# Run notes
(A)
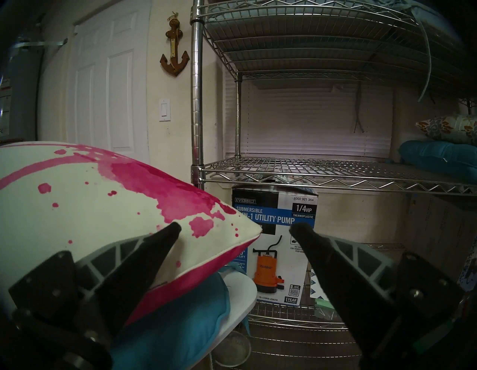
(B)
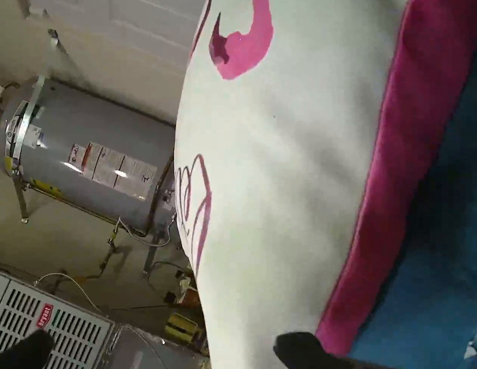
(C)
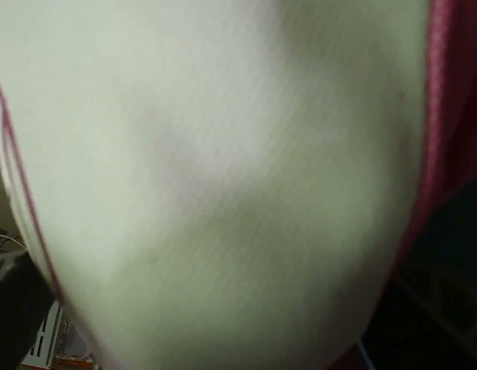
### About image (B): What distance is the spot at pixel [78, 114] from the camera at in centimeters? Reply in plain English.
The spot at pixel [78, 114] appears at a camera distance of 191.8 cm.

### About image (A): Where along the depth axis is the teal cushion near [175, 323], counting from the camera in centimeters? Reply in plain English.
The distance from the camera to the teal cushion near [175, 323] is 16.1 cm.

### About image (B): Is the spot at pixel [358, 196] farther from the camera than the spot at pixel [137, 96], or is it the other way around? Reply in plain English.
Of the spot at pixel [358, 196] and the spot at pixel [137, 96], the more remote from the camera is the spot at pixel [137, 96].

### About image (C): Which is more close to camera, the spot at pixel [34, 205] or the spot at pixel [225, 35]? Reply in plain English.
Between the spot at pixel [34, 205] and the spot at pixel [225, 35], the one more in the foreground is the spot at pixel [225, 35].

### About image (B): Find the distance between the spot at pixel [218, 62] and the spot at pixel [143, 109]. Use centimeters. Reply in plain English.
The spot at pixel [143, 109] lies at a distance from the spot at pixel [218, 62] of about 208.9 cm.

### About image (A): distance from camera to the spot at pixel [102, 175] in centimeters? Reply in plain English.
From the lens, the spot at pixel [102, 175] is about 12.6 cm away.

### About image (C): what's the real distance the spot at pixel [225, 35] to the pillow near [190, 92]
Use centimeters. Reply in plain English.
The straight-line distance between the spot at pixel [225, 35] and the pillow near [190, 92] is 0.8 cm.

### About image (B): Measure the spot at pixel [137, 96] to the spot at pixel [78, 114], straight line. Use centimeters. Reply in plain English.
Measured in 3D, the distance from the spot at pixel [137, 96] to the spot at pixel [78, 114] is 34.8 cm.

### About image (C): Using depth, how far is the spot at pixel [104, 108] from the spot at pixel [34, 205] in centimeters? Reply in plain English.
The spot at pixel [104, 108] and the spot at pixel [34, 205] are 3.1 cm apart.

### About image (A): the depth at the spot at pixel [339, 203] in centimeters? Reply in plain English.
In camera coordinates, the spot at pixel [339, 203] has a depth of 84.5 cm.

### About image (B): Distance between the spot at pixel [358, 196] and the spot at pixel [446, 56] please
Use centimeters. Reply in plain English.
The estimated distance from the spot at pixel [446, 56] to the spot at pixel [358, 196] is 9.3 cm.

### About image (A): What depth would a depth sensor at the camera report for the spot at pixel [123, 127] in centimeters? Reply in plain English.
The range from the camera to the spot at pixel [123, 127] is 103.3 cm.

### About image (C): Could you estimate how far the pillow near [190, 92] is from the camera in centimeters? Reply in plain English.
The depth of the pillow near [190, 92] is 4.4 cm.

